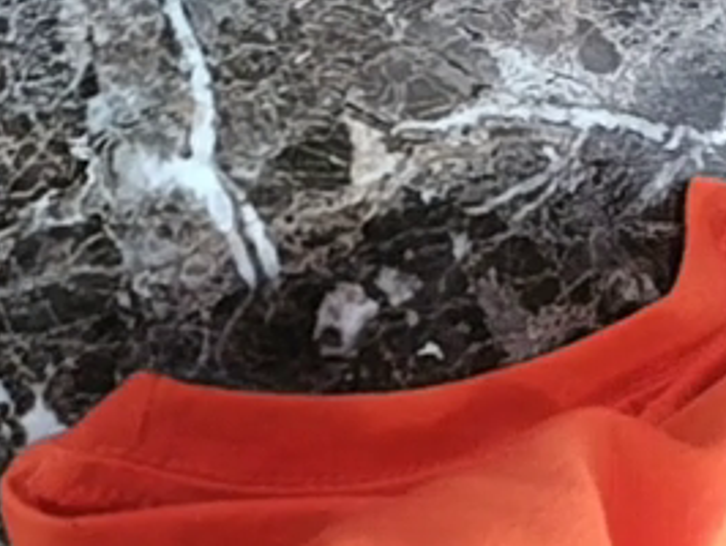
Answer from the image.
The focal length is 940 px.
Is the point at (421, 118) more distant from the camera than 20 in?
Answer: No
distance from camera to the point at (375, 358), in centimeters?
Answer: Roughly 19.6 cm
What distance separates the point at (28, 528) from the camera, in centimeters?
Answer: Roughly 14.4 cm
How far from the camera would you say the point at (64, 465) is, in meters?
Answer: Roughly 0.153 m
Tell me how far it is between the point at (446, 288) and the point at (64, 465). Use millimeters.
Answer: Roughly 93 mm
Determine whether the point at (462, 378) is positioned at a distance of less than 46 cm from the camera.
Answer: Yes
